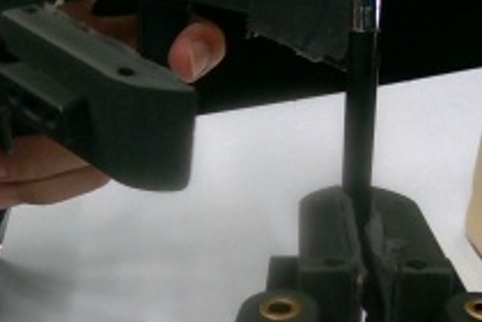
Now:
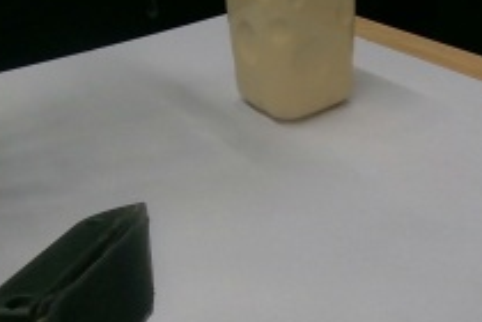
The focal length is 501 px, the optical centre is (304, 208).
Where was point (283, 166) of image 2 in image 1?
out of view
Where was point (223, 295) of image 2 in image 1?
out of view
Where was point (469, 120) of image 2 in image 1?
out of view
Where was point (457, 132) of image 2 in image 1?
out of view
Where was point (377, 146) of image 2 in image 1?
out of view
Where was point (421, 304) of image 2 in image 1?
out of view
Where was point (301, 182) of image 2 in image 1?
out of view
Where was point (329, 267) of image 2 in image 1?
out of view
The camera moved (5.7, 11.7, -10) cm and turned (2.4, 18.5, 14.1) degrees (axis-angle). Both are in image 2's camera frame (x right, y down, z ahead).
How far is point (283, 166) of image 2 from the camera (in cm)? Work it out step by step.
Match in image 1: out of view, so can't triangulate
Depth ≈ 36.2 cm
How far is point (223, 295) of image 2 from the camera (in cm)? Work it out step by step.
Match in image 1: out of view, so can't triangulate
Depth ≈ 26.7 cm
